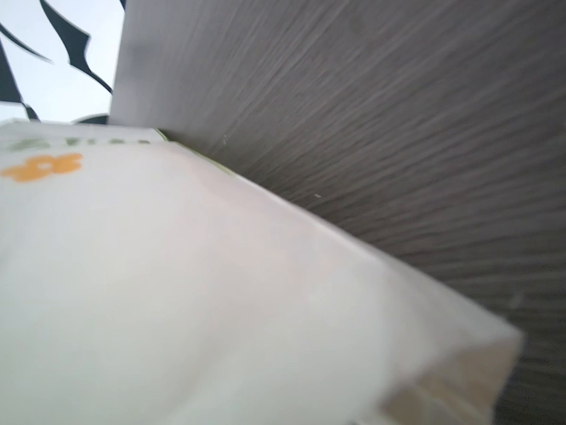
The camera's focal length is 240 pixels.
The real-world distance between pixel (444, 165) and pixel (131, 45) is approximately 0.330 meters.
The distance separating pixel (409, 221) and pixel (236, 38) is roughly 0.119 meters.
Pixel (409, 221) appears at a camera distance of 0.082 meters.
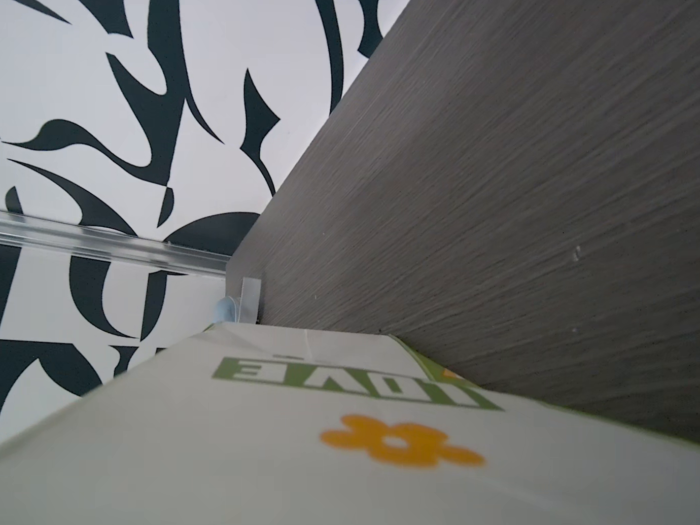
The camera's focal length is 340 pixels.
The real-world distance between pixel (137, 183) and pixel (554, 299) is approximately 0.475 meters.
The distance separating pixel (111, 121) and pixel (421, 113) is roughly 0.329 meters.
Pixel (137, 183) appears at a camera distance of 0.431 meters.
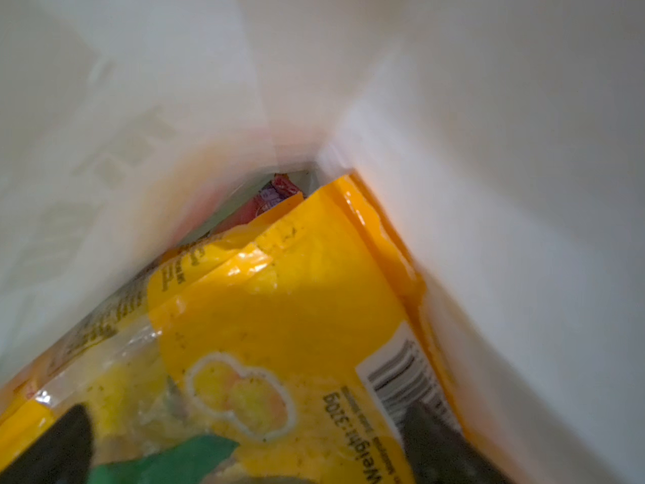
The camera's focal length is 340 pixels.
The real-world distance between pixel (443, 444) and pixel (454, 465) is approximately 0.004 meters.
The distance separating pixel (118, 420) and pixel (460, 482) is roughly 0.109 meters.
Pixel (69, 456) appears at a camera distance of 0.071 meters.
